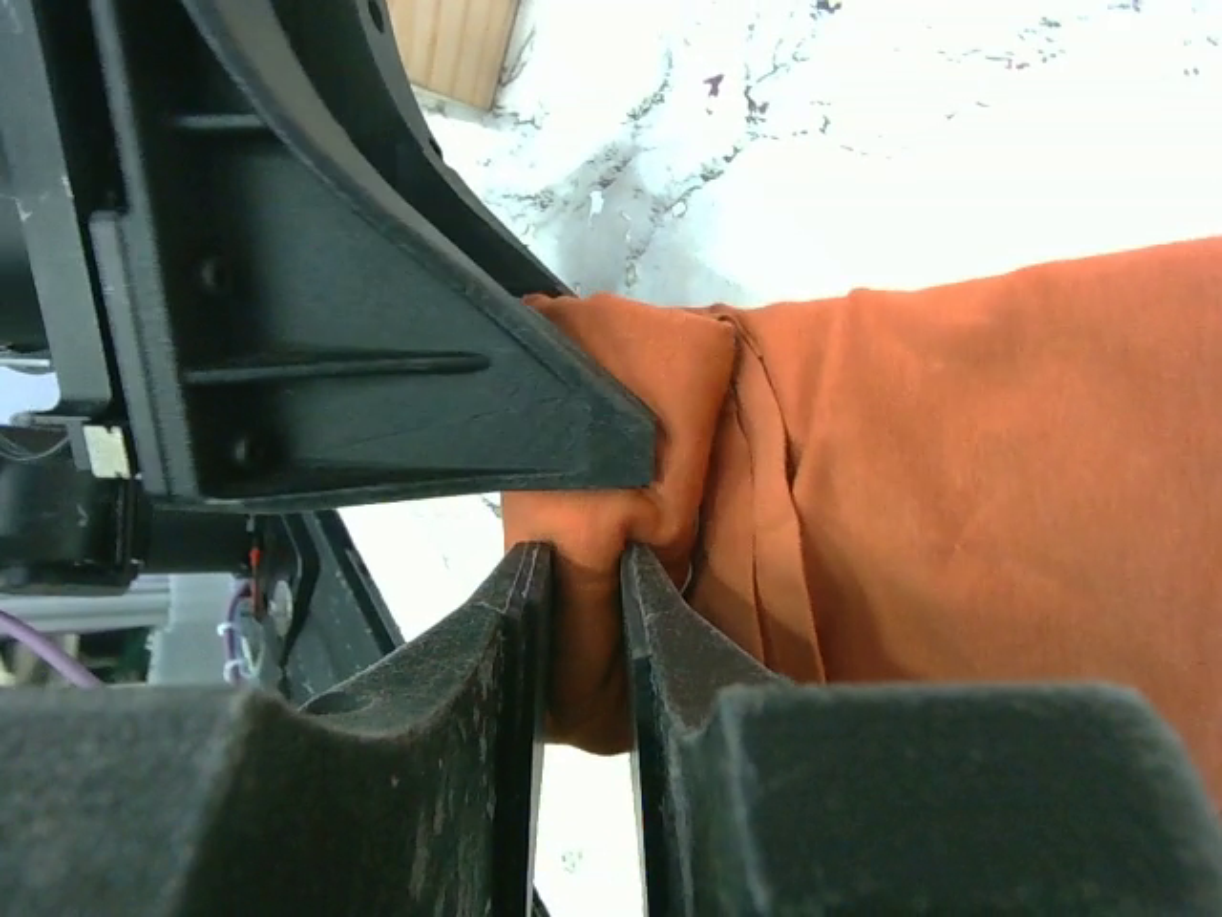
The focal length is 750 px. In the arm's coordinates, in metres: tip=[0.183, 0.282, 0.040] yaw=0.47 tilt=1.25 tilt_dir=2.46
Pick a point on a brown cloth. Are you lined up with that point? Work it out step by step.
Brown cloth: at (957, 482)
Where the gripper would land, going straight down: (587, 562)
Gap right in the image ≈ 0.066 m
Gap up in the image ≈ 0.009 m
Image right, in the arm's axes = (cos(yaw), sin(yaw)) = (cos(0.47), sin(0.47)) = (0.892, 0.453)
Image up, in the arm's axes = (-sin(yaw), cos(yaw)) = (-0.453, 0.892)
Move = gap right * image right + gap up * image up = 0.066 * (0.892, 0.453) + 0.009 * (-0.453, 0.892) = (0.055, 0.038) m
New position = tip + move = (0.183, 0.282) + (0.055, 0.038) = (0.238, 0.320) m
Distance to move = sqrt(0.055^2 + 0.038^2) = 0.067 m
Lined up (within 0.02 m)? 0.067 >= 0.02, so no
